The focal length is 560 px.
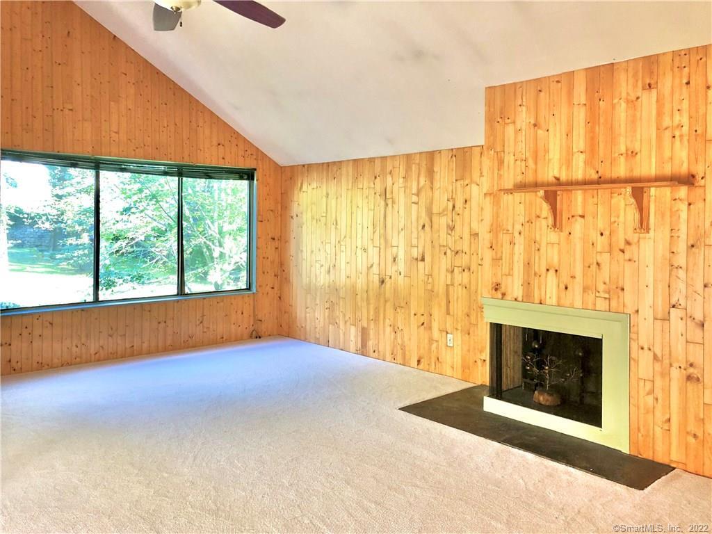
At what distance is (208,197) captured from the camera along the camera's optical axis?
6414 millimetres

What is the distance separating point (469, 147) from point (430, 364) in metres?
2.05

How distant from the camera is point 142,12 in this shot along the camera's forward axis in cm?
493

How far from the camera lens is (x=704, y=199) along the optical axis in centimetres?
305

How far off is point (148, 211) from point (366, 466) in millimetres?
3960

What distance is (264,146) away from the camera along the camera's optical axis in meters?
6.61

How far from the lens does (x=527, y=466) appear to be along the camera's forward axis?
3.18 meters

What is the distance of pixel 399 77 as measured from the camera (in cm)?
438

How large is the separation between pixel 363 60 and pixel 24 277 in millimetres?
3654

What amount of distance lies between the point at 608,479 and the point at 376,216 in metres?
3.46

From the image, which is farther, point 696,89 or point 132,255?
point 132,255

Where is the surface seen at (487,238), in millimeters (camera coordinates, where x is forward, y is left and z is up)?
(4219, -995, 218)

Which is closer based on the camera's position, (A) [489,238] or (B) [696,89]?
(B) [696,89]

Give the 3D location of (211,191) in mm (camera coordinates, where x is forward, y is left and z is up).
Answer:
(6441, 1664, 870)

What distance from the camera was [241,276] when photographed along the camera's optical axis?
6.81 metres

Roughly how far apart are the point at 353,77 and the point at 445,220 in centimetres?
152

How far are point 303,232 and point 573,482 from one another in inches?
176

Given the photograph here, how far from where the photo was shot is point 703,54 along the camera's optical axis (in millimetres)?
3047

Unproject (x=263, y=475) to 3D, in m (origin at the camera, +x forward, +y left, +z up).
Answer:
(3.05, 0.51, -1.14)

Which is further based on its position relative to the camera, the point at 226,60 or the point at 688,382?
the point at 226,60

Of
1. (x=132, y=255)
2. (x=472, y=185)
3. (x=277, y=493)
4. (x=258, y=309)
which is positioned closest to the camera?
(x=277, y=493)

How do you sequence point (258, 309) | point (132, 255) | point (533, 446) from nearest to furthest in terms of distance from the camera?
1. point (533, 446)
2. point (132, 255)
3. point (258, 309)

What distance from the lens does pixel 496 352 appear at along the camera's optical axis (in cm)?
413
